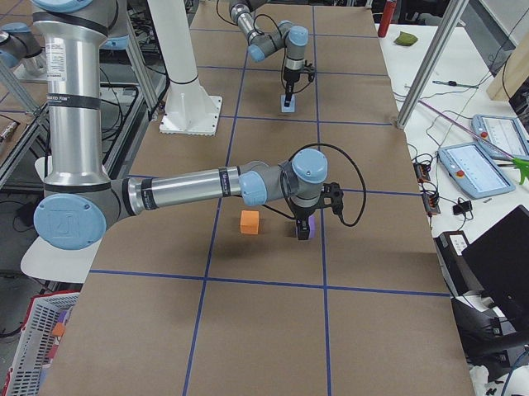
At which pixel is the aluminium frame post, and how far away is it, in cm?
(452, 19), 102.1 cm
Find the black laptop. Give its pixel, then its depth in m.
(499, 258), 0.865 m
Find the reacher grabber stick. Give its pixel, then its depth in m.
(523, 165), 1.331 m
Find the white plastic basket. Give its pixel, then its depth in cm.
(30, 361), 149.1 cm
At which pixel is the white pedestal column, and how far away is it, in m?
(188, 108), 1.364 m
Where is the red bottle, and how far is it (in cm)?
(387, 17), 198.6 cm
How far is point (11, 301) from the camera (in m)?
1.691
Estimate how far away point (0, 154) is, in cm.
136.5
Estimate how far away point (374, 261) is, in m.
1.059
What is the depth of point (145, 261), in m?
1.057
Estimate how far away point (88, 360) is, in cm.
88.5
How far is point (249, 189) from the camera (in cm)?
64.3
